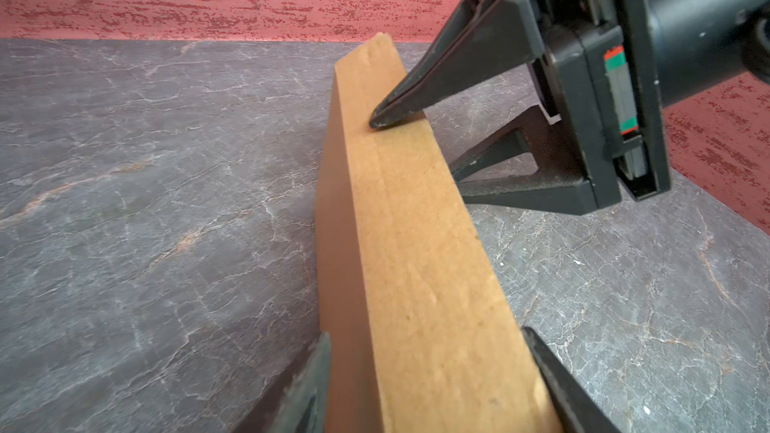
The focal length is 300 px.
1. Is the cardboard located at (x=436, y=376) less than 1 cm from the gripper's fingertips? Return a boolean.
false
